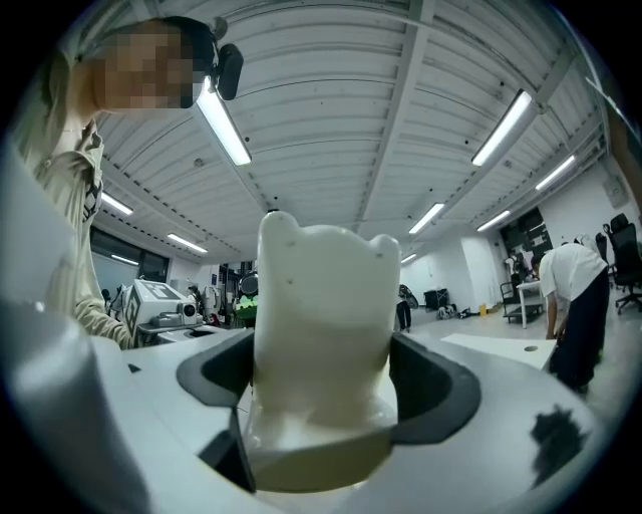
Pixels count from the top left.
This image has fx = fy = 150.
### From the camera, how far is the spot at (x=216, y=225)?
Approximately 2.96 metres

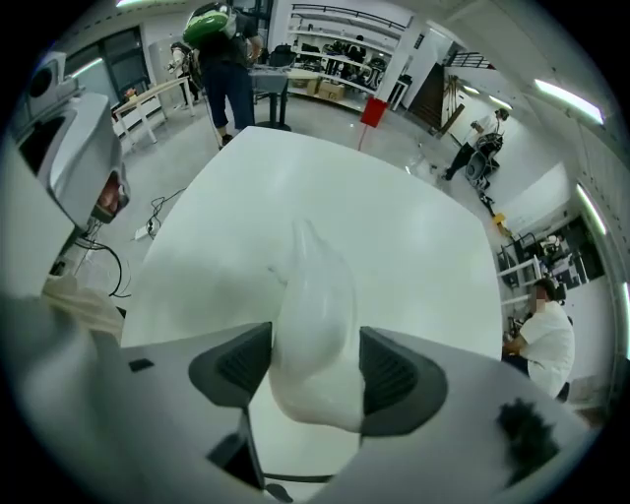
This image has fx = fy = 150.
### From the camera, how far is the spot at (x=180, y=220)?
Approximately 0.18 metres

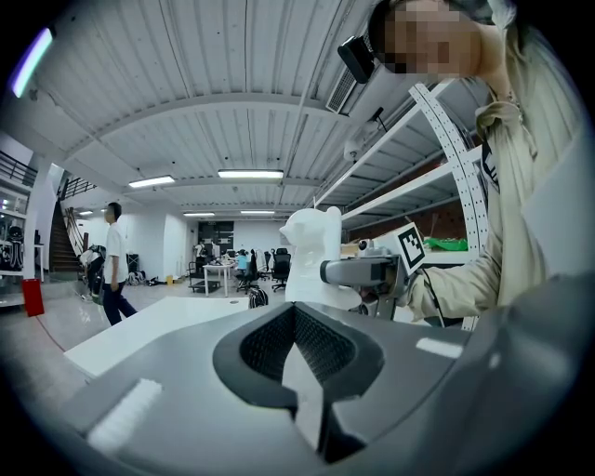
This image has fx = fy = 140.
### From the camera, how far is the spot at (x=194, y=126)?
Approximately 1.48 metres

